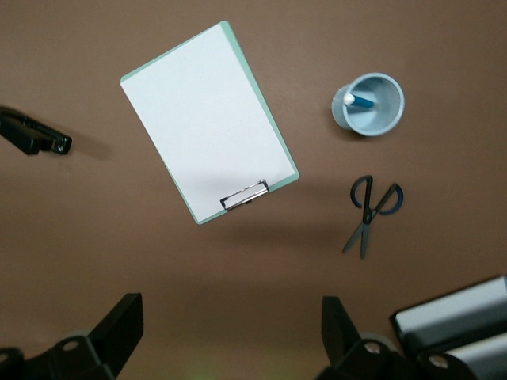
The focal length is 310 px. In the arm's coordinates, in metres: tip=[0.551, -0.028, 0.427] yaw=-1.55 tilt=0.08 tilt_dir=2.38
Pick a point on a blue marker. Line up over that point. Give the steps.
Blue marker: at (360, 100)
Going straight down, the gripper lands at: (260, 184)
Gap right in the picture ≈ 0.159 m
Gap up in the picture ≈ 0.141 m
Picture right, in the arm's axes = (cos(yaw), sin(yaw)) = (cos(-1.55), sin(-1.55)) = (0.021, -1.000)
Picture up, in the arm's axes = (-sin(yaw), cos(yaw)) = (1.000, 0.021)
Move = gap right × picture right + gap up × picture up = 0.159 × (0.021, -1.000) + 0.141 × (1.000, 0.021) = (0.144, -0.156) m
New position = tip + move = (0.551, -0.028) + (0.144, -0.156) = (0.695, -0.184) m
Distance to move = √(0.144² + (-0.156)²) = 0.212 m
Lined up to begin with (within 0.02 m)? 0.212 ≥ 0.02, so no
